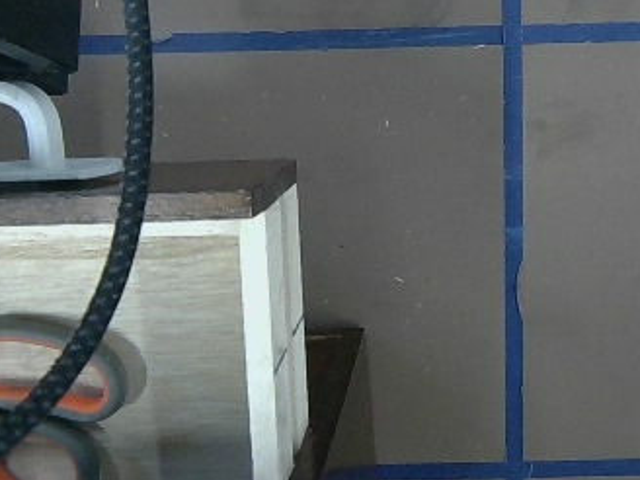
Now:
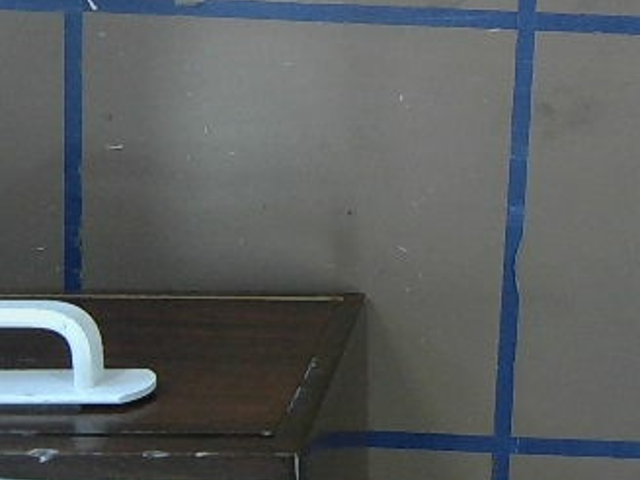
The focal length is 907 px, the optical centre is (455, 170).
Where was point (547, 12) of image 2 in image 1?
[533, 24]
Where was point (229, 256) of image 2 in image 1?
hidden
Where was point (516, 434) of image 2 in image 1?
[528, 458]
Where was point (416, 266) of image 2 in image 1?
[414, 296]
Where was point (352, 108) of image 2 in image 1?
[335, 138]
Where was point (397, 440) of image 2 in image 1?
[407, 472]
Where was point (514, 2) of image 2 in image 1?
[498, 16]
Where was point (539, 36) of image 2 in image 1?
[527, 49]
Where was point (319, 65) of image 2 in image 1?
[297, 95]
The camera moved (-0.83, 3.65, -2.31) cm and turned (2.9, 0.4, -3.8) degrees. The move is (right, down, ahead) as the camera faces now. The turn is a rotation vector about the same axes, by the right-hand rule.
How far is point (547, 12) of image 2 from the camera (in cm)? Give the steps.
Match in image 1: (533, 24)
Lens distortion: small
Corrected for the turn = (533, 24) rotated by (-2.9, -0.4, 3.8) degrees = (534, 76)
Disparity in y = 76 - 12 = 64 px
Pixels from centre = 76 - 170 = -94 px
Depth = (focal length * move down - pixels from centre * move ahead) / disparity = (907 * 3.65 - (-94) * (-2.31)) / 64 = (3310.55 - 217.14) / 64 = 3093.41 / 64 = 48.3 cm
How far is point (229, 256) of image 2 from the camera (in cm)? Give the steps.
Match in image 1: hidden, so can't triangulate
Depth: about 50.5 cm
